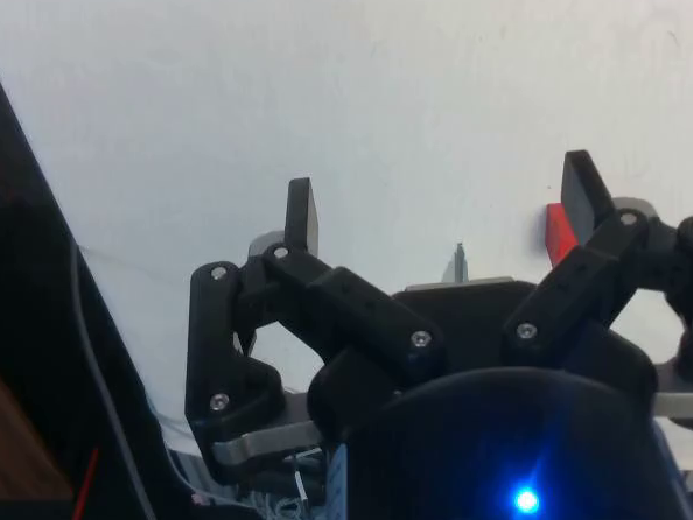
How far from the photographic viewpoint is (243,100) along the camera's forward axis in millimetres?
601

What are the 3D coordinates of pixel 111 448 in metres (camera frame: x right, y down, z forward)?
(-0.394, 0.317, 1.195)

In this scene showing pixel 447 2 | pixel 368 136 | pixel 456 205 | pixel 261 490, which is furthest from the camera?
pixel 261 490

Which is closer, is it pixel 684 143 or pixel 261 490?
pixel 684 143

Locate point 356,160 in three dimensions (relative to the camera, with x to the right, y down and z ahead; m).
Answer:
(0.009, -0.089, 0.638)

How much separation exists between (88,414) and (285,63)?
35.30 inches

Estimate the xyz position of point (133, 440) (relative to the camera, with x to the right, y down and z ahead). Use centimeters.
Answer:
(-34.9, 29.6, 116.8)

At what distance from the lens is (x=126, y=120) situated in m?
0.619

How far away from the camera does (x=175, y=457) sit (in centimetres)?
101.2

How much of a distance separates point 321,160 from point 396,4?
15.4 cm

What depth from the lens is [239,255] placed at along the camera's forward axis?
28.37 inches

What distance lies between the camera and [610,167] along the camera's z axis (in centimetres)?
63.5

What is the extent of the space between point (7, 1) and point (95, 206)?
0.652 feet

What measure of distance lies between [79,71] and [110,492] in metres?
0.782

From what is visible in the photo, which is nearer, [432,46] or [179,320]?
[432,46]

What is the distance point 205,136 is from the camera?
627 millimetres

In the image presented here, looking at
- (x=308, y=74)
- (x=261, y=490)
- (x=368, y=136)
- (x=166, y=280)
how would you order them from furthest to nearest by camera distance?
(x=261, y=490), (x=166, y=280), (x=368, y=136), (x=308, y=74)

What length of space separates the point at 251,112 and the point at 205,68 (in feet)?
0.169

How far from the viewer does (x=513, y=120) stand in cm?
60.5

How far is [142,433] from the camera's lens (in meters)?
1.173

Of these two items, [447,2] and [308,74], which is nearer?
[447,2]

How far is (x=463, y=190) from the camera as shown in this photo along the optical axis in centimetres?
65.6

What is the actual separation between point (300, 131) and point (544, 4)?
0.720 ft
